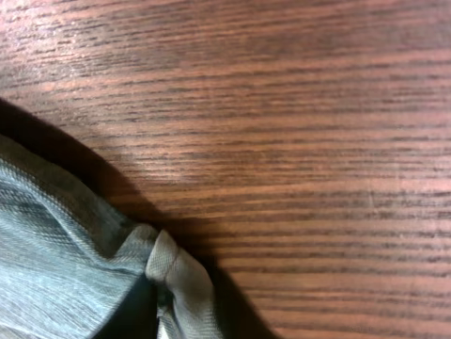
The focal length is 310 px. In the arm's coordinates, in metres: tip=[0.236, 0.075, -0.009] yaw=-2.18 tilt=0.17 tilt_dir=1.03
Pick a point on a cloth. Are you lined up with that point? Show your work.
Cloth: pixel (23, 260)
Spot straight below the gripper: (190, 280)
Error right in the image ≈ -0.058 m
Error up in the image ≈ 0.000 m
Image right, in the arm's axes = (cos(yaw), sin(yaw)) = (cos(-2.18), sin(-2.18)) = (-0.572, -0.820)
Image up, in the arm's axes = (-sin(yaw), cos(yaw)) = (0.820, -0.572)
Move = error right × image right + error up × image up = -0.058 × (-0.572, -0.820) + 0.000 × (0.820, -0.572) = (0.033, 0.048) m
Goal = tip + move = (0.236, 0.075) + (0.033, 0.048) = (0.269, 0.123) m
Length of the move = √(0.033² + 0.048²) = 0.058 m
Lined up (within 0.02 m)? 0.058 ≥ 0.02, so no
